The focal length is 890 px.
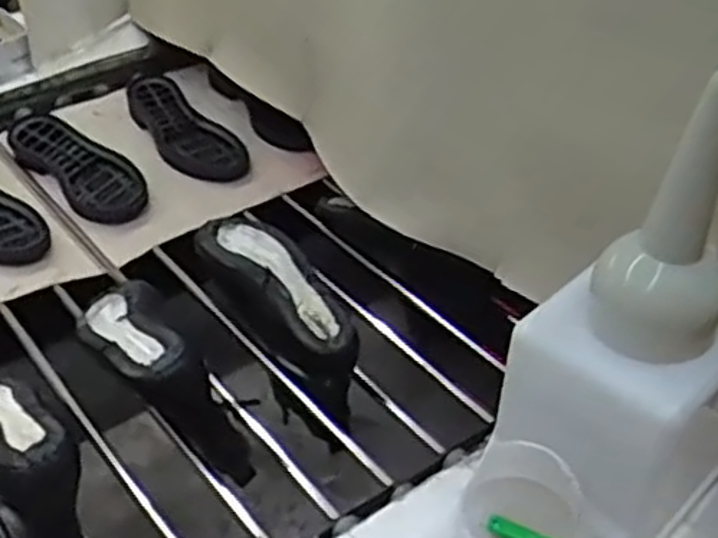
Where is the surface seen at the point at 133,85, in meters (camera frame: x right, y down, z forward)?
(-0.305, -0.248, 1.196)

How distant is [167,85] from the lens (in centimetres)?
119.0

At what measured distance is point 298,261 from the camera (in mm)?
854

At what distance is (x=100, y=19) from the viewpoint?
4.188 feet

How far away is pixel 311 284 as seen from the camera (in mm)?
837

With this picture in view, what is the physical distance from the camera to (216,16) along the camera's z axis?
1.052 m

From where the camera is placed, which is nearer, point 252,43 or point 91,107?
point 252,43

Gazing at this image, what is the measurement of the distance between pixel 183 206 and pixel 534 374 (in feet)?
1.857

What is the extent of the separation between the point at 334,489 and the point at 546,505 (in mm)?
338

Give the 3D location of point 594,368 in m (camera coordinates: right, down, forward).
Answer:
(0.159, 0.067, 0.603)

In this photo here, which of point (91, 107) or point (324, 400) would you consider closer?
point (324, 400)

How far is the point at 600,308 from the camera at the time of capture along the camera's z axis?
0.588 m

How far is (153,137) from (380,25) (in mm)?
412

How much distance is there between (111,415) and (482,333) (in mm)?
414

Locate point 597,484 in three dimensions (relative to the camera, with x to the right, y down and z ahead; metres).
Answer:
(0.164, 0.147, 0.614)

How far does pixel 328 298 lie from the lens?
2.767ft

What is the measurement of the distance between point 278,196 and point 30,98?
41.4cm

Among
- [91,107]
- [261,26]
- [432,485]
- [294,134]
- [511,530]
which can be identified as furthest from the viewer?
[91,107]

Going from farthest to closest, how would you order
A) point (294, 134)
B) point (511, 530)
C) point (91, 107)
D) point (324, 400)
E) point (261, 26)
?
1. point (91, 107)
2. point (294, 134)
3. point (261, 26)
4. point (324, 400)
5. point (511, 530)

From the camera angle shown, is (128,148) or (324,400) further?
(128,148)

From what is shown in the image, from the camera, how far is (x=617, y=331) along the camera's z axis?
59.1 cm

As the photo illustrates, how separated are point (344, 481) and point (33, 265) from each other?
16.05 inches

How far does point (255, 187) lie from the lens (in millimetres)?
1072
